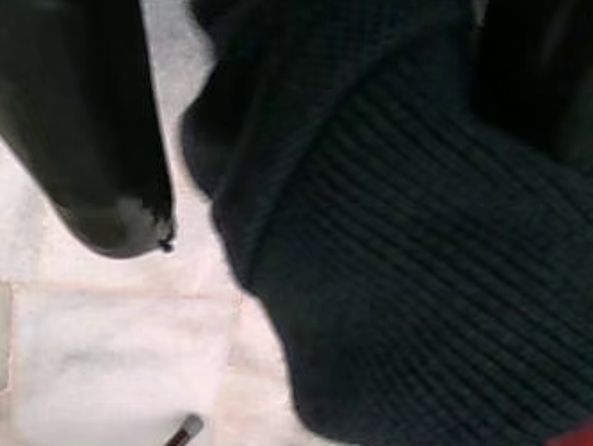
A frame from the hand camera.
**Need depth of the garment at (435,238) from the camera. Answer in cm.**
6.5 cm

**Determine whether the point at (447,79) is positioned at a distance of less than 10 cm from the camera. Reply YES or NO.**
YES

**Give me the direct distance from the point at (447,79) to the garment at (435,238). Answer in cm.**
1.6 cm

